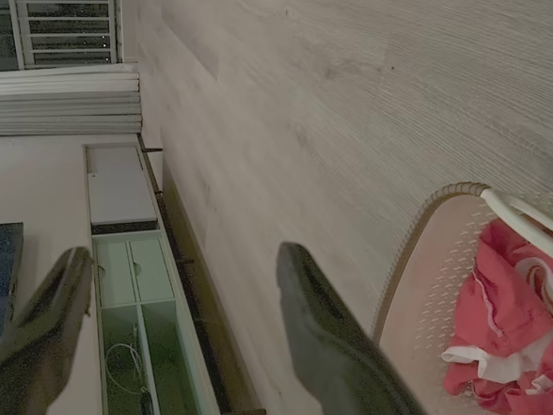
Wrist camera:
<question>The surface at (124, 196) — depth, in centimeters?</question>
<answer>232.0 cm from the camera.</answer>
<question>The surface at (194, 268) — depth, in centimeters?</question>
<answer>240.3 cm from the camera.</answer>
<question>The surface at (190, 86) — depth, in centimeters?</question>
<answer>209.4 cm from the camera.</answer>
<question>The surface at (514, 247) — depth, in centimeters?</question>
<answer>50.7 cm from the camera.</answer>
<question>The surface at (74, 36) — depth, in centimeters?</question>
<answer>380.4 cm from the camera.</answer>
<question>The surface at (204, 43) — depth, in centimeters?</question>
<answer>180.9 cm from the camera.</answer>
